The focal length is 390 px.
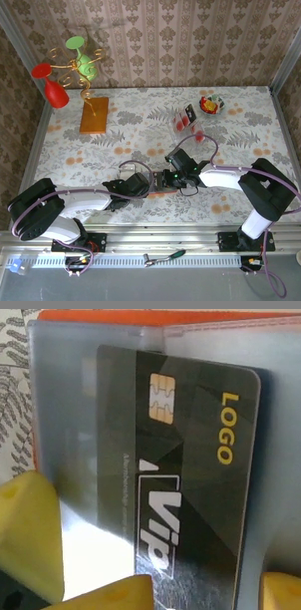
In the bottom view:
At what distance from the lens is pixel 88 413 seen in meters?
0.120

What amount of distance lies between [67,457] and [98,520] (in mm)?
24

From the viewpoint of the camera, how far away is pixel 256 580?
3.69 inches

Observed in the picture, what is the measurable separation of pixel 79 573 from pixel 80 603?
0.070 metres

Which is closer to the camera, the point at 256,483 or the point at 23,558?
the point at 256,483

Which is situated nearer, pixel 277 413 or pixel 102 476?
pixel 277 413

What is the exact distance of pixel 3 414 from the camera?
0.170 meters

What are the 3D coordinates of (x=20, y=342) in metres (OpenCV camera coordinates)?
(-0.048, -0.044, 0.151)

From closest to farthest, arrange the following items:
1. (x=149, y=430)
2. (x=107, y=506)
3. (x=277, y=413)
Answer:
(x=277, y=413), (x=149, y=430), (x=107, y=506)

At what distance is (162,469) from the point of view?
0.102 m

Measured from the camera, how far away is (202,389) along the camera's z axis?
88 millimetres

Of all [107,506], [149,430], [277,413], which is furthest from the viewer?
[107,506]

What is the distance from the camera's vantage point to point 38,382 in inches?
5.37

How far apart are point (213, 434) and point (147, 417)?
21 mm

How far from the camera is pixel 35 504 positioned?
12.6 centimetres

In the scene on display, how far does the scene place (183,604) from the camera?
0.109 m

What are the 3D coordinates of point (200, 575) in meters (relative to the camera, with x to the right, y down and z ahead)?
(0.013, 0.030, 0.101)

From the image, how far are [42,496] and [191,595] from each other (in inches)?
2.27

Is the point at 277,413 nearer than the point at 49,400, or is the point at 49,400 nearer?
the point at 277,413

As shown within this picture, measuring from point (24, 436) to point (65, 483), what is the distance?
0.119 feet

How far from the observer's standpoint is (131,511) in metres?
0.116

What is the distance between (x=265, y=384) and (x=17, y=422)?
11.3cm

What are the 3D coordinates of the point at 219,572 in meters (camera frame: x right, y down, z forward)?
(0.017, 0.028, 0.096)
